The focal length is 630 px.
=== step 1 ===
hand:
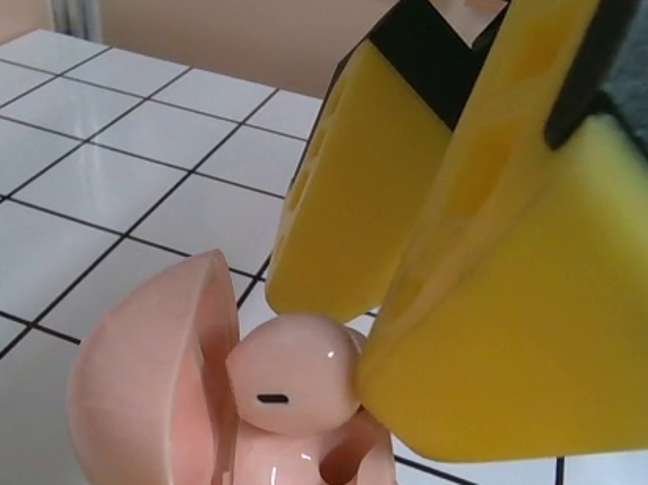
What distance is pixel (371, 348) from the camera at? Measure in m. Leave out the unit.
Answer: 0.070
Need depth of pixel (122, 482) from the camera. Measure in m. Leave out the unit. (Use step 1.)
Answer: 0.059
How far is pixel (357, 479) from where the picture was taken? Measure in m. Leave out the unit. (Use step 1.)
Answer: 0.074
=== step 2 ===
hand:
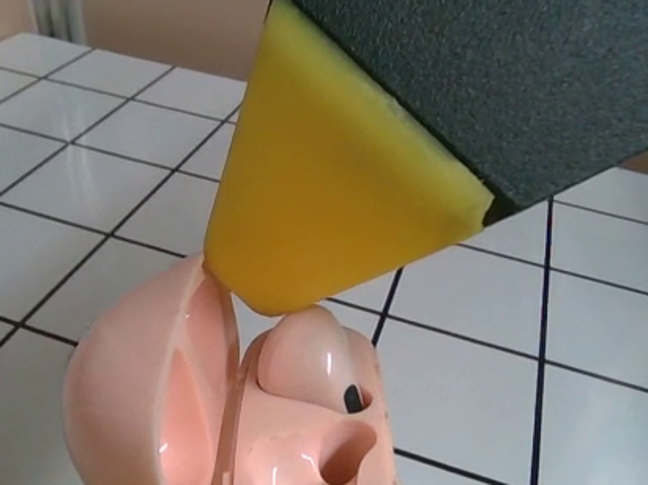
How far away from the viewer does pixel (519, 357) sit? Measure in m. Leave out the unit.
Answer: 0.385
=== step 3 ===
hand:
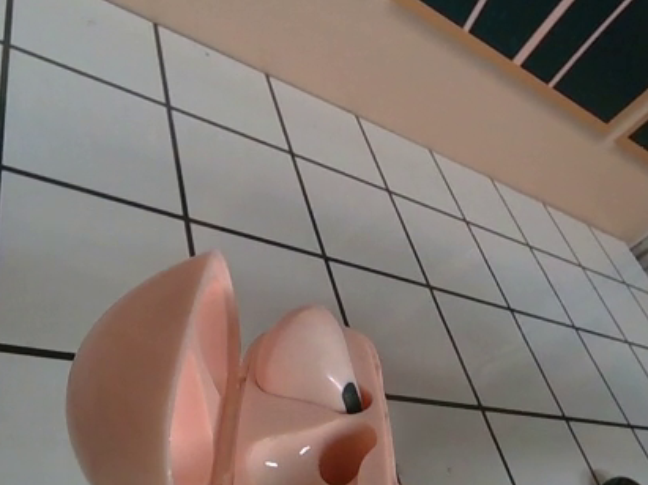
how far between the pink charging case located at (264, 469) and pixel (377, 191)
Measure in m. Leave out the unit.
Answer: 0.449
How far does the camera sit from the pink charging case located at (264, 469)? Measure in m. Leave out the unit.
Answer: 0.073
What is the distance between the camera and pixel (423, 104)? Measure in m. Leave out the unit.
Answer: 0.602
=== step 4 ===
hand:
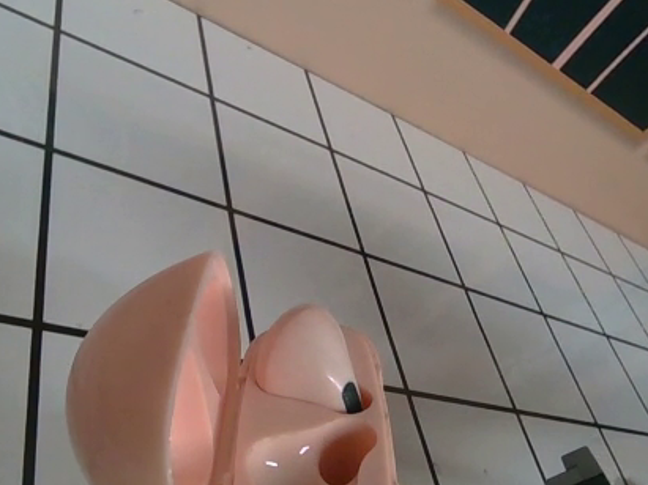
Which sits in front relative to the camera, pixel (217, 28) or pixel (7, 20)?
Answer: pixel (7, 20)
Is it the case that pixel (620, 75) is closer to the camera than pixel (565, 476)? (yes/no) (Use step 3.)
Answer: no
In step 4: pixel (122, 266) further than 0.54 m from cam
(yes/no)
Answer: no
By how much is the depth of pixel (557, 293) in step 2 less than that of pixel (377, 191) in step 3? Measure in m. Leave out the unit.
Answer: 0.074
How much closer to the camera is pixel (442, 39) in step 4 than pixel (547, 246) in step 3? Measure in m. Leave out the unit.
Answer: 0.138
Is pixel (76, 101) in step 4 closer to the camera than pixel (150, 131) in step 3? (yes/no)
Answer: yes
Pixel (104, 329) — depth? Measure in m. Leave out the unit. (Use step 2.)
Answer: 0.070
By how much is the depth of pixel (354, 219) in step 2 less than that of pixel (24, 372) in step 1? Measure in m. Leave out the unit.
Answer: 0.245
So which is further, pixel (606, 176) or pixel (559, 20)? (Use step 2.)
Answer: pixel (606, 176)
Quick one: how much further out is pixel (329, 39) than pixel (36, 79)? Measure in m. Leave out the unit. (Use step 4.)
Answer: 0.198
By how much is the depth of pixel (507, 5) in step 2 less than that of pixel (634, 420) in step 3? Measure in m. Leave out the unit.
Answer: 0.462
